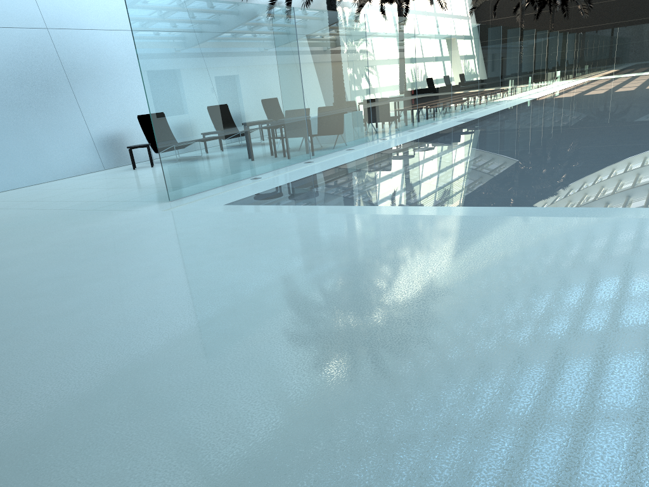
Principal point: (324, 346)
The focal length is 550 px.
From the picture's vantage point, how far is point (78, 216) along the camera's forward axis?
784 centimetres

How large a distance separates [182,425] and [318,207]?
479cm

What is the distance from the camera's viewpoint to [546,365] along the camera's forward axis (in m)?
2.57

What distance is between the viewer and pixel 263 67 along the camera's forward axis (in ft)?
31.3

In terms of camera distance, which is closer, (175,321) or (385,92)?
(175,321)

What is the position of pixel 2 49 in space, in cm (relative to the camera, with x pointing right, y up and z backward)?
(-700, 647, -1203)

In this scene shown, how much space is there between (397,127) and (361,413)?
13.4 metres

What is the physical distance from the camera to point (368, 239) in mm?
4978

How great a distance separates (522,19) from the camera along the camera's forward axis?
27.2 metres

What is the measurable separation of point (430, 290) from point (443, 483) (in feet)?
6.37

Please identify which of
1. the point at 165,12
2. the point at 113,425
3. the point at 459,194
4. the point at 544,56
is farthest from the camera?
the point at 544,56

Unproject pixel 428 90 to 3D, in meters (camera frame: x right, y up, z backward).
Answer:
(2.96, 7.27, -15.69)

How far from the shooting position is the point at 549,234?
4.51 metres

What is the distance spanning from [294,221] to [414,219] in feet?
4.35

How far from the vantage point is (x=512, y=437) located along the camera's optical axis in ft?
6.88

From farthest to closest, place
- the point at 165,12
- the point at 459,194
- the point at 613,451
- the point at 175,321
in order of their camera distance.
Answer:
the point at 165,12
the point at 459,194
the point at 175,321
the point at 613,451

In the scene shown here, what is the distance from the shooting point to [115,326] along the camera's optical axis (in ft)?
12.0

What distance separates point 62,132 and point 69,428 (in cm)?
1284

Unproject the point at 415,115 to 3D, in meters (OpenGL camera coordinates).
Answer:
(2.49, 6.33, -15.13)

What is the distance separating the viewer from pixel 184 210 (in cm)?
747

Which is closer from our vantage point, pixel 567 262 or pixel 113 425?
pixel 113 425

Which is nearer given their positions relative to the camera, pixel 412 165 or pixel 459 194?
pixel 459 194

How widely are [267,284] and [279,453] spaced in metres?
2.15
